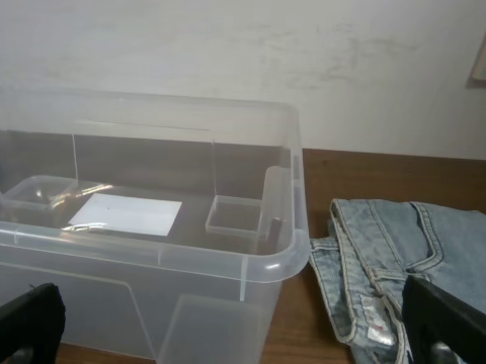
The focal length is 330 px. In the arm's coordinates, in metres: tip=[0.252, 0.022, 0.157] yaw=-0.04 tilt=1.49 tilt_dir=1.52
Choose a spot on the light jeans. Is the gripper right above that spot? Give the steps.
Light jeans: at (424, 258)
Going straight down, the gripper lands: below the image
Error right in the image: about 0.202 m
Error up in the image: about 0.173 m
Image right, in the arm's axes = (cos(yaw), sin(yaw)) = (cos(-0.04), sin(-0.04)) = (0.999, -0.040)
Image up, in the arm's axes = (-sin(yaw), cos(yaw)) = (0.040, 0.999)
Move = error right * image right + error up * image up = 0.202 * (0.999, -0.040) + 0.173 * (0.040, 0.999) = (0.209, 0.165) m
New position = tip + move = (0.252, 0.022) + (0.209, 0.165) = (0.461, 0.187) m
Length of the move = sqrt(0.209^2 + 0.165^2) = 0.266 m
Lined up (within 0.02 m)? 0.266 >= 0.02, so no
